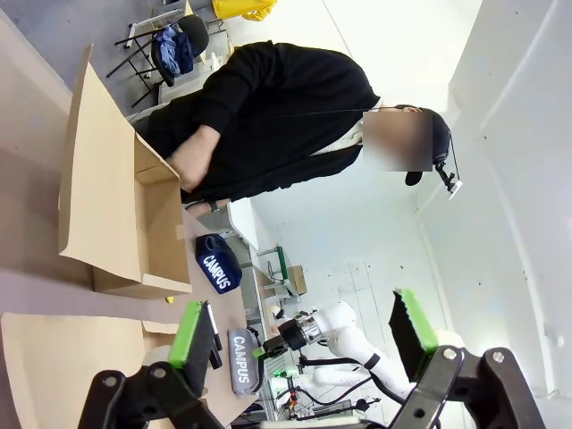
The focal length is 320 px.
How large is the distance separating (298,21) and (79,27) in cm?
181.0

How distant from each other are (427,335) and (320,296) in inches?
132.72

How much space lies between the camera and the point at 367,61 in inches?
101.75

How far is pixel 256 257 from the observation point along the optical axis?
226.8 cm

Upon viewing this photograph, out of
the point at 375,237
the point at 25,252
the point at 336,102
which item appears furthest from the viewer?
the point at 375,237

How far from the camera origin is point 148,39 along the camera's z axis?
2330 millimetres

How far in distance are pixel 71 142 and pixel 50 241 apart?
6.13 inches

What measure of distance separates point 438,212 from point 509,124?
150.6 cm

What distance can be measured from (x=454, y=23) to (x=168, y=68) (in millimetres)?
2356

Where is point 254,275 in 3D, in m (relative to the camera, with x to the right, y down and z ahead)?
(-0.210, 0.375, 2.126)

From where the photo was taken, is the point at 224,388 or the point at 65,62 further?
the point at 65,62

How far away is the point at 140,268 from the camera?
0.549 meters

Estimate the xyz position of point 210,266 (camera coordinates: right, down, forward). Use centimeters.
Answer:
(-21.6, 13.7, 90.8)

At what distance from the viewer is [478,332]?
2472 mm

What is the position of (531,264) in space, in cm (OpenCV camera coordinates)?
(165.5, 30.9, 173.0)

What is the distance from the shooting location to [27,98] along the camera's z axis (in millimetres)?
310

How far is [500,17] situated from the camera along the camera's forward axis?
1477 mm

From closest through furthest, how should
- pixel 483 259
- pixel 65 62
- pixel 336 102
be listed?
pixel 336 102
pixel 65 62
pixel 483 259

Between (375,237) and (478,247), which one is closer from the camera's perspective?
(478,247)

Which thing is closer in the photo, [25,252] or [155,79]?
[25,252]

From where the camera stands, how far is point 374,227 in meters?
3.638

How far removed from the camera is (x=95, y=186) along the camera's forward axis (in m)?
0.303

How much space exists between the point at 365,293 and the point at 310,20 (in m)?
2.732
